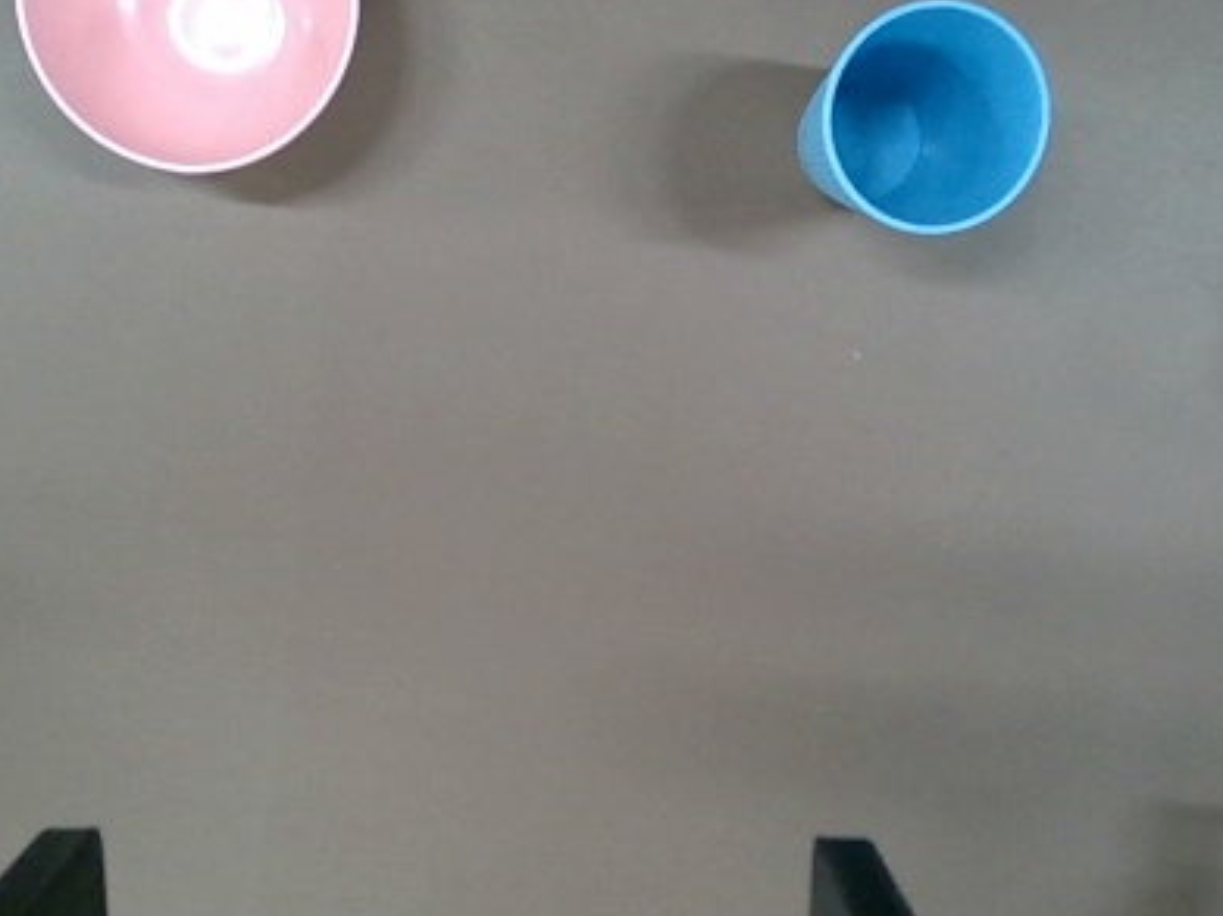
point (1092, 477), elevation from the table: 0 inches
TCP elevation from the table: 16 inches
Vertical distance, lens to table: 22 inches
